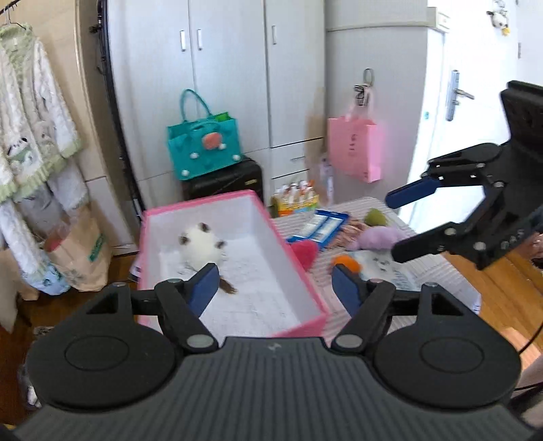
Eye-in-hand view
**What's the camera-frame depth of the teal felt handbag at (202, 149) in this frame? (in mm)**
978 millimeters

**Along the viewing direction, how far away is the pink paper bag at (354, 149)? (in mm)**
1109 millimeters

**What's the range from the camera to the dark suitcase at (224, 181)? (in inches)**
41.3 inches

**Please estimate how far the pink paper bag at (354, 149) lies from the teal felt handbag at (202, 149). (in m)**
0.677 meters

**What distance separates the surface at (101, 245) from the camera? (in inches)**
40.4 inches

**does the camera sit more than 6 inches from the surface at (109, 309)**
no

